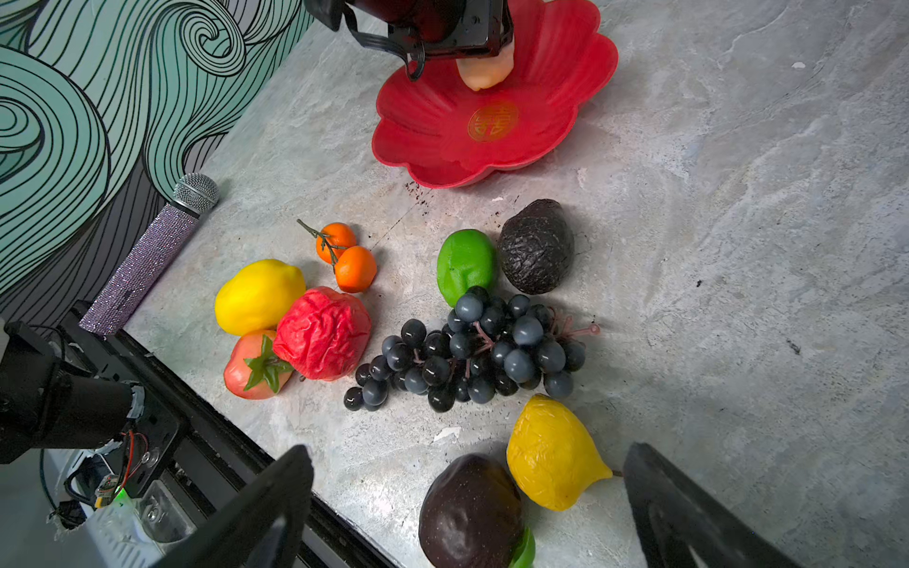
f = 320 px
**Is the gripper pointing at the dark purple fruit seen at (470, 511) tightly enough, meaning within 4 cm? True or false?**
False.

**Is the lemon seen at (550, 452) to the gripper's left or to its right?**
right

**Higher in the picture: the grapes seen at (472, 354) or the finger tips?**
The grapes seen at (472, 354).

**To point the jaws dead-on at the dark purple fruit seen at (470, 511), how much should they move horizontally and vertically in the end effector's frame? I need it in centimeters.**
0.3 to the right and 8.8 down

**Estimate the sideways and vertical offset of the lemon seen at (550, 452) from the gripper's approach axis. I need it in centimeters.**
4.5 to the right and 6.5 down

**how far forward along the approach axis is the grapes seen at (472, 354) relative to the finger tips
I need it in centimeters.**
11.3

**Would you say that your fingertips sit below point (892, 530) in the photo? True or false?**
False.

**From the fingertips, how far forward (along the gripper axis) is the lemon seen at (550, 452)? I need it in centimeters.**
5.0

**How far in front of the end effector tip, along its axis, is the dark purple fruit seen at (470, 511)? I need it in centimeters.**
3.5

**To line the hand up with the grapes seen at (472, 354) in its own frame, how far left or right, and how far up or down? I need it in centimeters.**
0.6 to the right and 5.4 down

